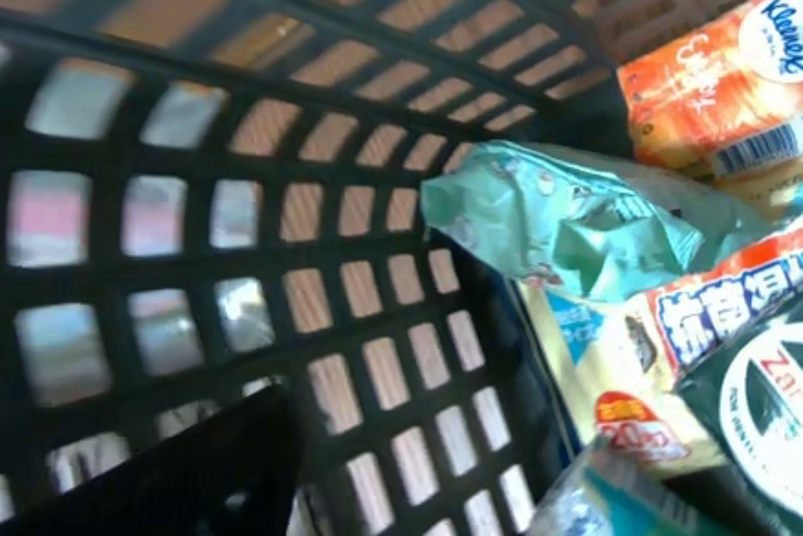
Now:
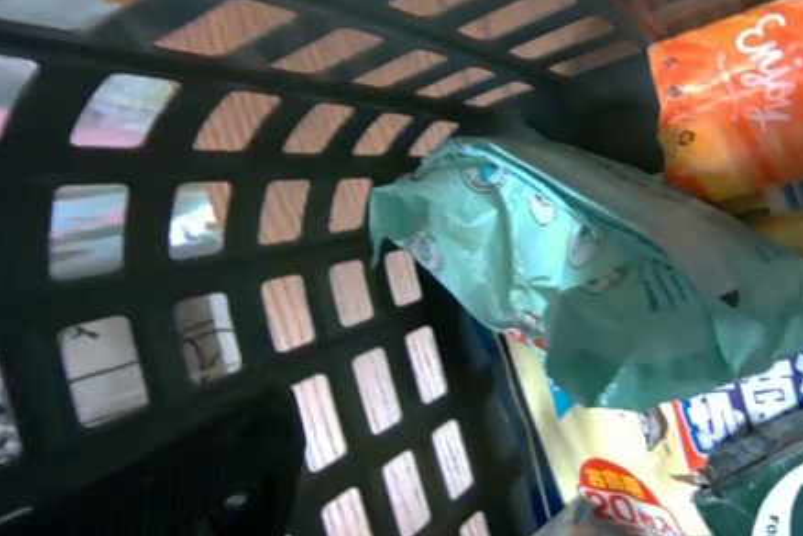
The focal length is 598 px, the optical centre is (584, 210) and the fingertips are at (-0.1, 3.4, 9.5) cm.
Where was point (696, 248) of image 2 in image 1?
[651, 186]
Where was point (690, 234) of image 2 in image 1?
[649, 179]
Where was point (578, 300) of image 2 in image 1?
[572, 222]
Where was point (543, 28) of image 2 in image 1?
[537, 57]
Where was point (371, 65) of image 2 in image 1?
[419, 91]
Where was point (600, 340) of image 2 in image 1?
[587, 247]
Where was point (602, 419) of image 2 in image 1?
[607, 355]
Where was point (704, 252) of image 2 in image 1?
[657, 189]
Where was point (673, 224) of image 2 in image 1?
[637, 174]
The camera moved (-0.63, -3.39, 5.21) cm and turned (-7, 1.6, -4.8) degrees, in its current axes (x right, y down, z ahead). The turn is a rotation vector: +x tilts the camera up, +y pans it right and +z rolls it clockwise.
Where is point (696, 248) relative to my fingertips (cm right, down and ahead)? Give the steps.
Same point in image 1: (651, 186)
Lens distortion: small
Without the rotation = (651, 186) rotated by (7, -1.6, 4.8) degrees = (640, 117)
Shift in y = 117 - 248 = -131 px
Pixels from centre = 117 - 210 = -93 px
Depth = (focal length * move down - pixels from centre * move ahead) / shift = (598 * (-3.39) - (-93) * 5.21) / (-131) = (-2027.22 - (-484.53)) / (-131) = -1542.69 / (-131) = 11.8 cm
Right of the camera = (x - centre x) * depth / focal length = (696 - 584) * 11.8 / 598 = 2.2 cm
Down from the camera = (y - centre y) * depth / focal length = (248 - 210) * 11.8 / 598 = 0.7 cm
From the fingertips = (right, down, depth) - fingertips = (2.2, 0.7, 11.8) - (-0.1, 3.4, 9.5) = (2.3, -2.7, 2.3) cm
Between the fingers? no
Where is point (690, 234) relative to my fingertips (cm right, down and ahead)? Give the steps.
Same point in image 1: (649, 179)
Lens distortion: small
Without the rotation = (649, 179) rotated by (7, -1.6, 4.8) degrees = (638, 110)
Shift in y = 110 - 234 = -124 px
Pixels from centre = 110 - 210 = -100 px
Depth = (focal length * move down - pixels from centre * move ahead) / shift = (598 * (-3.39) - (-100) * 5.21) / (-124) = (-2027.22 - (-521)) / (-124) = -1506.22 / (-124) = 12.1 cm
Right of the camera = (x - centre x) * depth / focal length = (690 - 584) * 12.1 / 598 = 2.1 cm
Down from the camera = (y - centre y) * depth / focal length = (234 - 210) * 12.1 / 598 = 0.5 cm
From the fingertips = (right, down, depth) - fingertips = (2.1, 0.5, 12.1) - (-0.1, 3.4, 9.5) = (2.2, -2.9, 2.6) cm
Between the fingers? no
